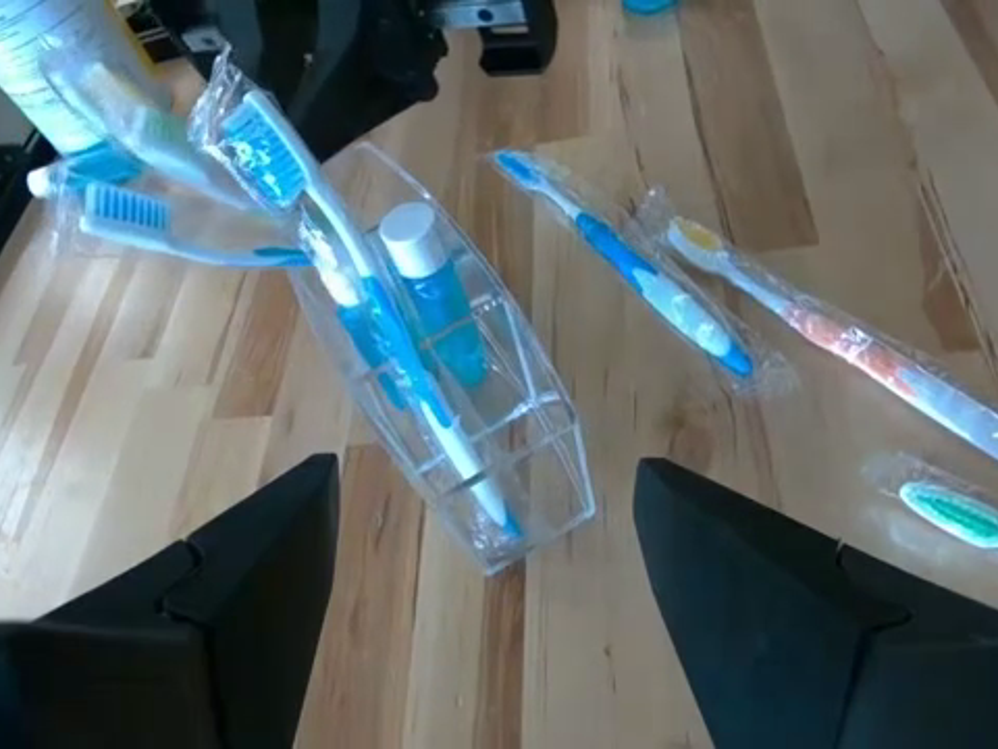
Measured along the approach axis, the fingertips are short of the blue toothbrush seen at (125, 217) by 5 in.
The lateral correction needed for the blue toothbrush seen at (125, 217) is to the left.
